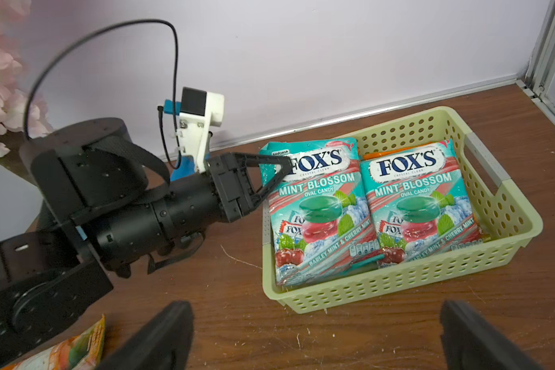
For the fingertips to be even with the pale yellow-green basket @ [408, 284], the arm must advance 17.0 centimeters.
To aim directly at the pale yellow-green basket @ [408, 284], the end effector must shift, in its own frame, down.
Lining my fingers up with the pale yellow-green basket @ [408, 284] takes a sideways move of 12.5 centimeters to the right.
